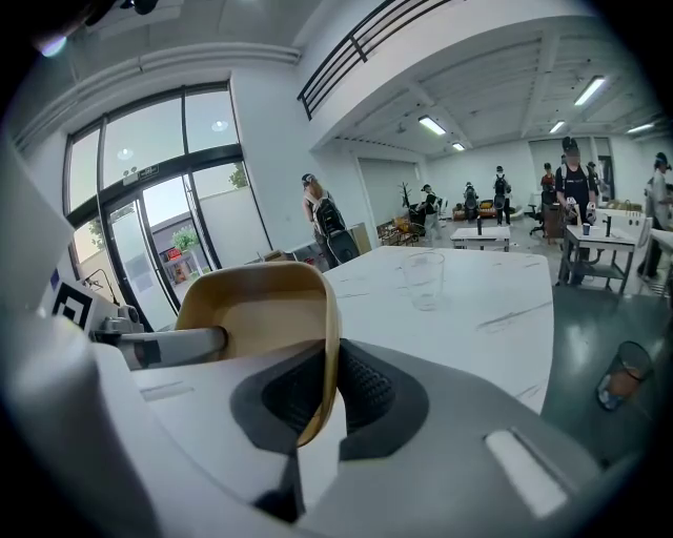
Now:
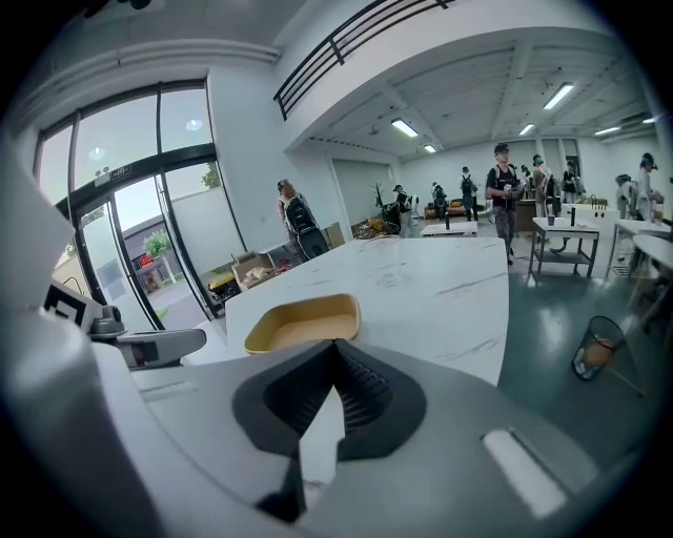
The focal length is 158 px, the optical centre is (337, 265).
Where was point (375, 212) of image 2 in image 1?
[402, 213]
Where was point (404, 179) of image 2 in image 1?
[431, 178]
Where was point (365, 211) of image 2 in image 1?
[391, 211]
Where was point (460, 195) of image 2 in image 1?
[491, 197]
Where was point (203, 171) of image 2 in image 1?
[230, 171]
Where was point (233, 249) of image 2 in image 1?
[259, 247]
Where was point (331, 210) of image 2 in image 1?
[357, 210]
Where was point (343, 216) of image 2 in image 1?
[368, 216]
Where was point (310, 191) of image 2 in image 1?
[336, 191]
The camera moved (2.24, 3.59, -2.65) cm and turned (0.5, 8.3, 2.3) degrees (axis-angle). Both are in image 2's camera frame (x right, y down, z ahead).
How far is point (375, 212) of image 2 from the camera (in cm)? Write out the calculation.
In image 1: (402, 213)
Lens distortion: small
With the camera's turn undone = (402, 213) rotated by (-0.5, -8.3, -2.3) degrees = (374, 215)
Disparity in y = 215 − 212 = 3 px, too small to triangulate
Depth ≈ 471.5 cm
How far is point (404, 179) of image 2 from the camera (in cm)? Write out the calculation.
In image 1: (431, 178)
Lens distortion: too large to triangulate
Depth ≈ 513.2 cm
